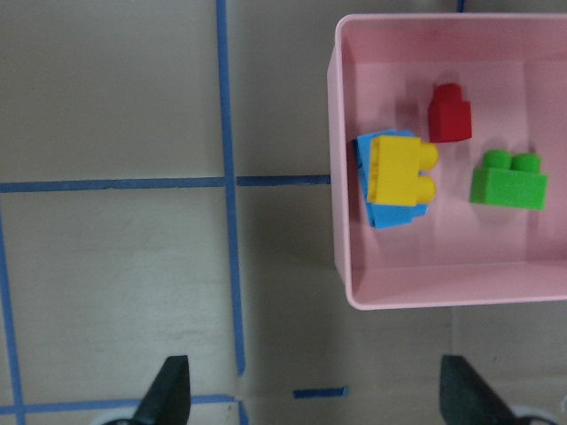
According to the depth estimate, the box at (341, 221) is 35.6 centimeters from the camera.
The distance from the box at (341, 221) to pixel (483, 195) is 16.3 centimeters.
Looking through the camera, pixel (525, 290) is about 36.3 centimeters away.
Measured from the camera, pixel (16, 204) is 42.1 centimeters away.
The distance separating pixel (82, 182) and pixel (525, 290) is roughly 43.7 centimeters.
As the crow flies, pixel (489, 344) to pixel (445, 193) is 18.1 centimeters.
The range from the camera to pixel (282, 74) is 42.4 centimeters.
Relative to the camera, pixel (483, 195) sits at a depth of 41.3 centimeters.
